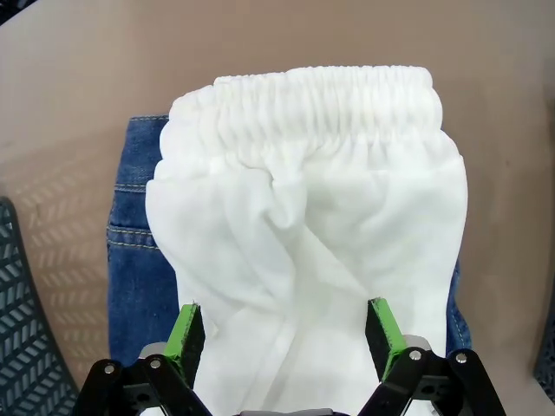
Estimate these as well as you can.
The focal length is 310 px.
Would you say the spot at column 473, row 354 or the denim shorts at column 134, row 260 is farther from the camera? the denim shorts at column 134, row 260
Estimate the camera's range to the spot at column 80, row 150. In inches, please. approximately 8 in
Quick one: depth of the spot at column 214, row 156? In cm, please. approximately 12 cm
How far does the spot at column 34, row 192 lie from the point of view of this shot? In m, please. approximately 0.20 m
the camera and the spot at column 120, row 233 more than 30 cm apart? no
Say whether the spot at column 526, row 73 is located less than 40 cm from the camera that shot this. yes
